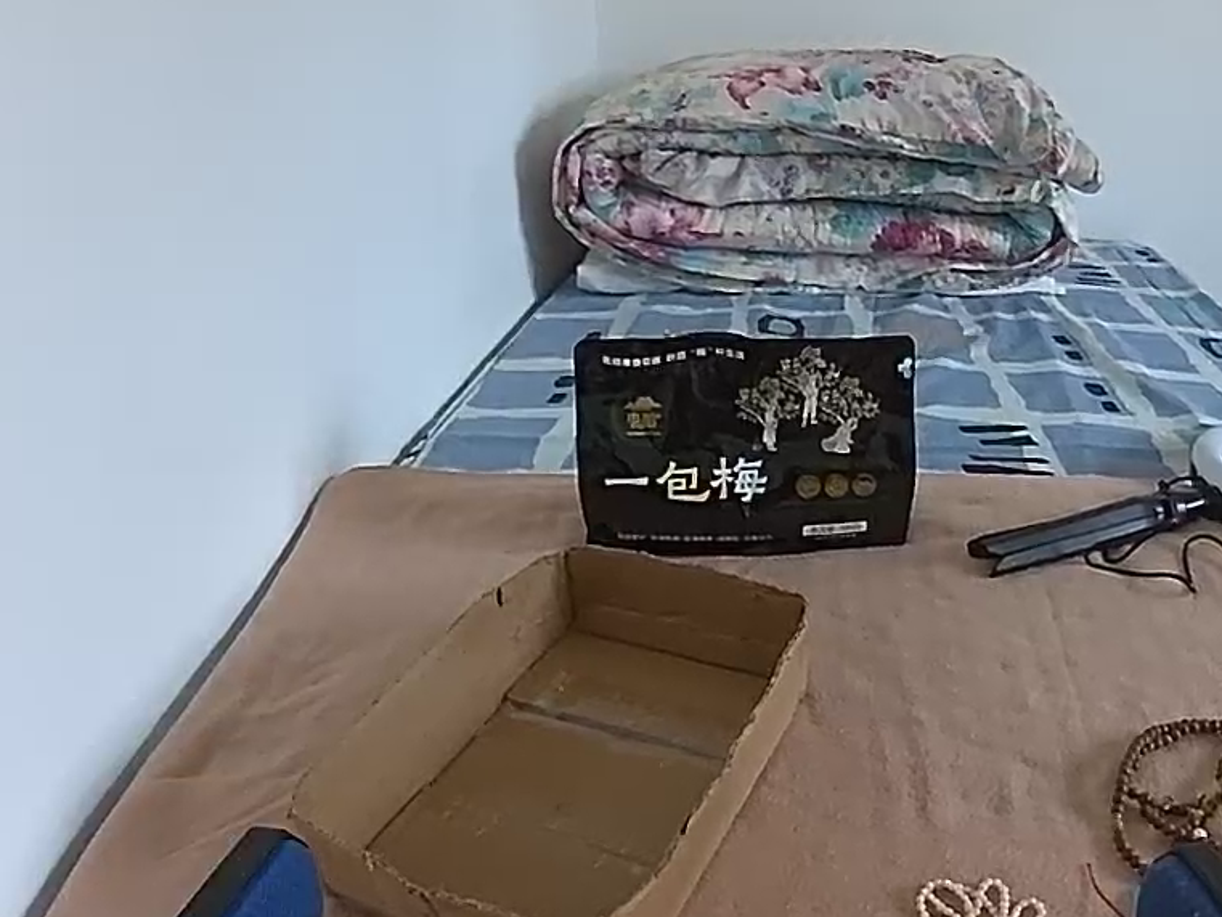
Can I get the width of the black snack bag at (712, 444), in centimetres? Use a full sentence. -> The span of the black snack bag at (712, 444) from edge to edge is 15.2 cm.
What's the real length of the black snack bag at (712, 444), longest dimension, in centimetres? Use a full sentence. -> The physical length of the black snack bag at (712, 444) comes to roughly 23.5 cm.
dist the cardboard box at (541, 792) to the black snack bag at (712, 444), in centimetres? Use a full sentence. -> The straight-line distance between the cardboard box at (541, 792) and the black snack bag at (712, 444) is 28.3 cm.
